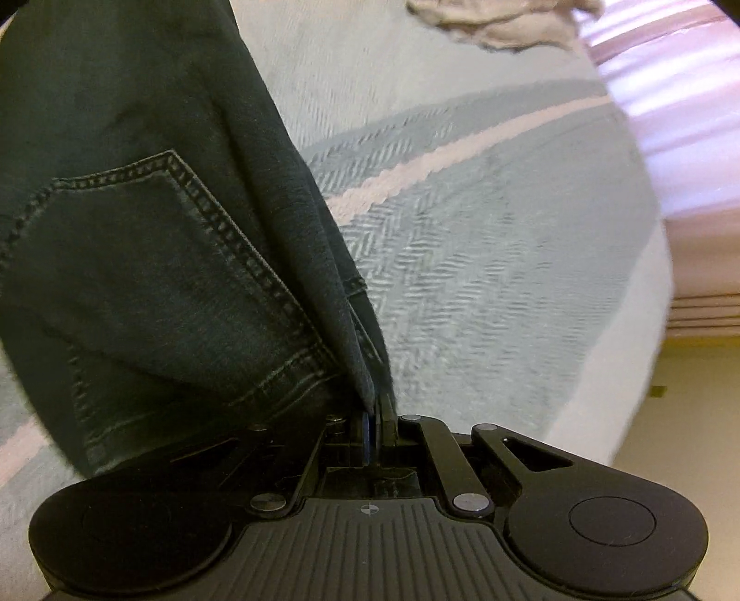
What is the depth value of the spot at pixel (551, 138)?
14.4 in from the camera.

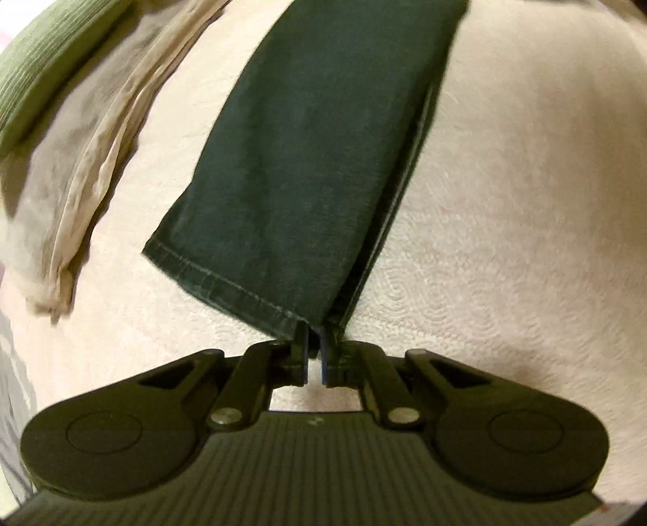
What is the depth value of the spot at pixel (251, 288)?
7.4 in from the camera.

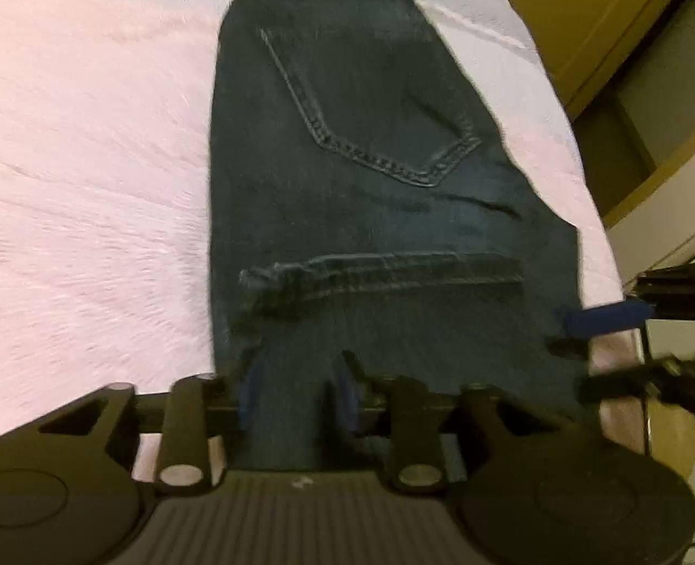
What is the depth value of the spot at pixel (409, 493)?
2.6 in from the camera.

